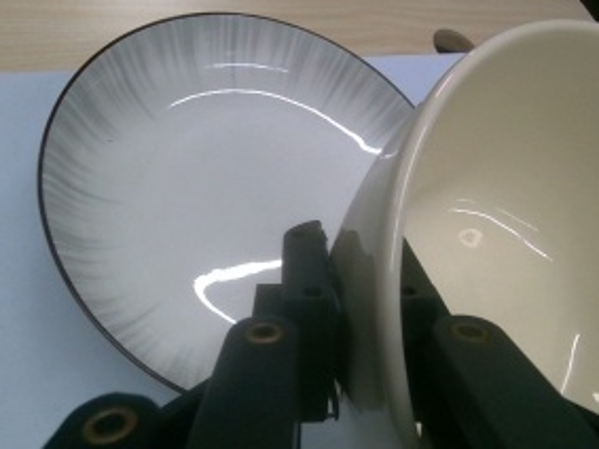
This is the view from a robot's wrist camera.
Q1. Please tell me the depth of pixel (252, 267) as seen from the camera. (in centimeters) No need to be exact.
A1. 19 centimeters or so.

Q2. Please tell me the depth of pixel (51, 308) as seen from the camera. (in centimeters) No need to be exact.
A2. 16 centimeters or so.

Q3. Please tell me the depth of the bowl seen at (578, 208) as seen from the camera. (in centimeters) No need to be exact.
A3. 12 centimeters or so.

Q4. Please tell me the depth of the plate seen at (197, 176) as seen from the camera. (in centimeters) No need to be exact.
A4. 20 centimeters or so.

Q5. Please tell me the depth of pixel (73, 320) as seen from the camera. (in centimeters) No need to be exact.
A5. 16 centimeters or so.

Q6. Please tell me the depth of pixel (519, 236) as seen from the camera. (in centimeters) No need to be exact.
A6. 13 centimeters or so.

